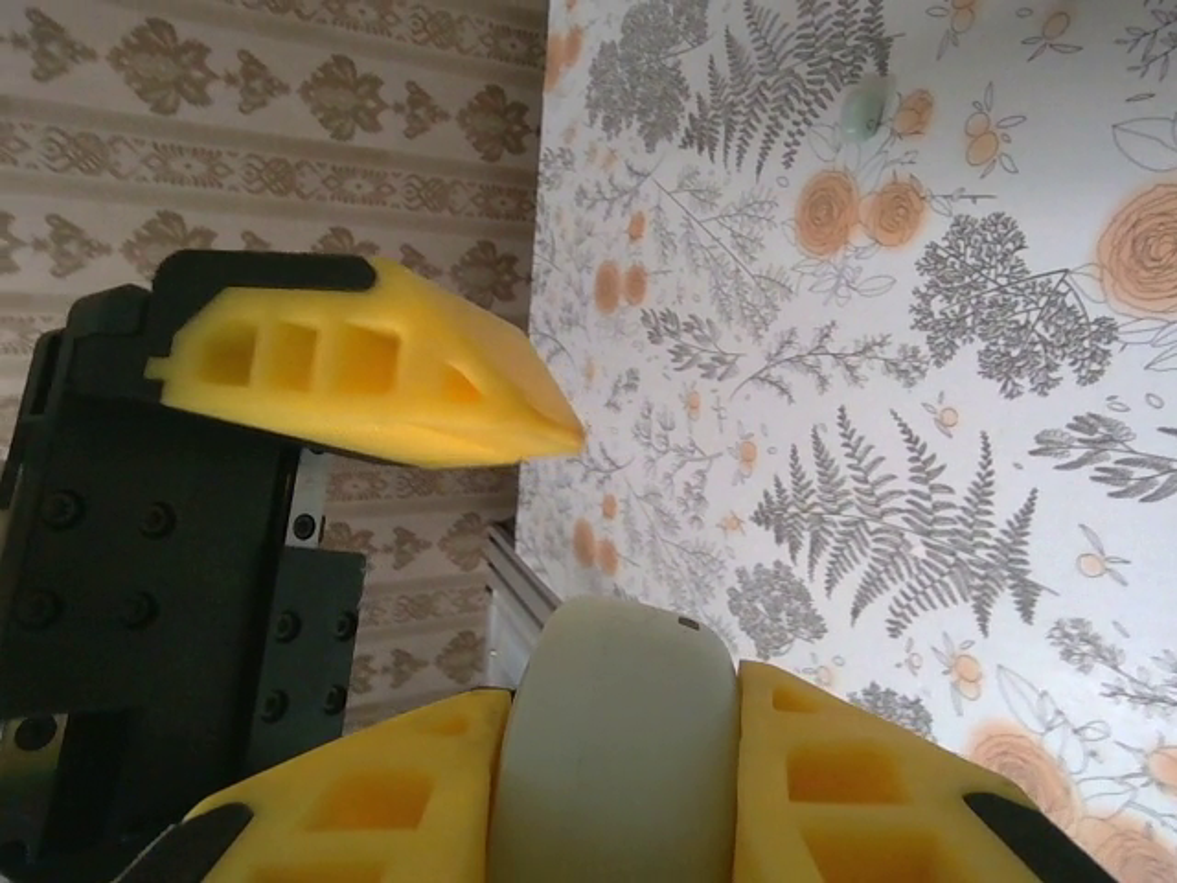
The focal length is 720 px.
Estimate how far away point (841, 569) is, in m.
0.341
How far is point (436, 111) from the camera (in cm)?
65.5
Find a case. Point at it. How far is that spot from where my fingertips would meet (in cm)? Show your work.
Where the fingertips would meet: at (602, 714), depth ≈ 9.3 cm
Case: at (617, 683), depth ≈ 7.7 cm
Ahead = object depth − fingertip depth = 7.7 − 9.3 = -1.6 cm
Right of the fingertips ≈ 0.1 cm
Down from the fingertips ≈ -1.0 cm
Total distance = √(ahead² + right² + down²) = √((-1.6)² + 0.1² + (-1.0)²) = 1.9 cm
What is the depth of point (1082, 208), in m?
0.239
